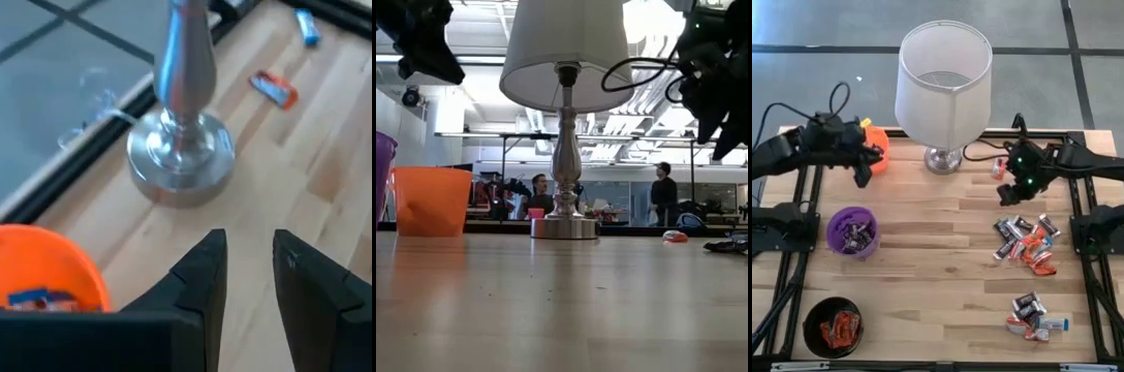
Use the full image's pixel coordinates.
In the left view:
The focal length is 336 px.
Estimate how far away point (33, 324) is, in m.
0.04
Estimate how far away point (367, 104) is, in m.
0.53
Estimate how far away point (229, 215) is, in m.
0.40
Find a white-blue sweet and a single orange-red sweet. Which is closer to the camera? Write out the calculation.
White-blue sweet: pixel (40, 300), depth ~ 28.0 cm
Single orange-red sweet: pixel (274, 90), depth ~ 50.1 cm
Compare the depths: 28.0 < 50.1
Closer to the camera: white-blue sweet
